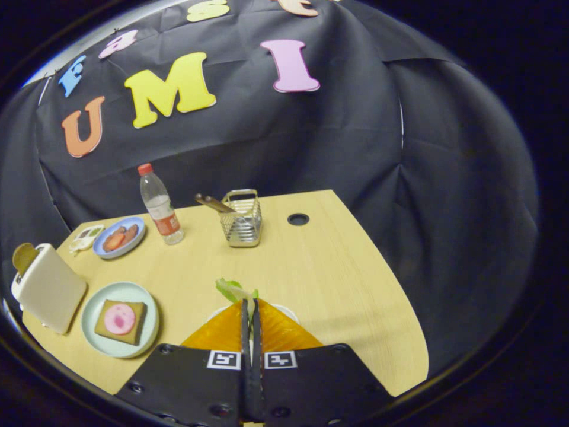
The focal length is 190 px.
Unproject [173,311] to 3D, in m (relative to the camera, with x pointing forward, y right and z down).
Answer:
(0.252, -0.188, 0.201)

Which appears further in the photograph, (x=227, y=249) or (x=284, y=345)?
(x=227, y=249)

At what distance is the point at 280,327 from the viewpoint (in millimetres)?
97

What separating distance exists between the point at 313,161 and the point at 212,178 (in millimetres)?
402

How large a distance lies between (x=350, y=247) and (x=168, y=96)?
2.693 feet

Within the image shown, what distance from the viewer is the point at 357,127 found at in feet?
2.065

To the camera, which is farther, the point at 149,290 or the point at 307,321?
the point at 149,290

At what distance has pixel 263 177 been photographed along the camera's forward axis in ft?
2.386

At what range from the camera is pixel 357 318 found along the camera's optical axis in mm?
236

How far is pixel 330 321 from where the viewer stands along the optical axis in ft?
0.788

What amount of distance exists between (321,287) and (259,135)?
58.8 cm

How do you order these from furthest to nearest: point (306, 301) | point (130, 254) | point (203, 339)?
1. point (130, 254)
2. point (306, 301)
3. point (203, 339)

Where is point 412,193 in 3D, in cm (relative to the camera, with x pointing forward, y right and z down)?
(62.6, 51.4, -9.0)

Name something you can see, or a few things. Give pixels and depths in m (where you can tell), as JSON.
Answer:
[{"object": "blue plate", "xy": [104, 249]}, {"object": "pale green plate", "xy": [90, 320]}, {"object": "cream toaster", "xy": [51, 287]}, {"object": "upright water bottle", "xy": [160, 207]}, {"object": "worktop", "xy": [320, 267], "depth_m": 0.346}, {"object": "wire basket", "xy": [242, 220]}]

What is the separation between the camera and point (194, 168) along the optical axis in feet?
2.162

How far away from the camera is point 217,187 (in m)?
0.717

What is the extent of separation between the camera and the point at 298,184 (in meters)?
0.764

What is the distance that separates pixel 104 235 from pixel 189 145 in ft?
1.649
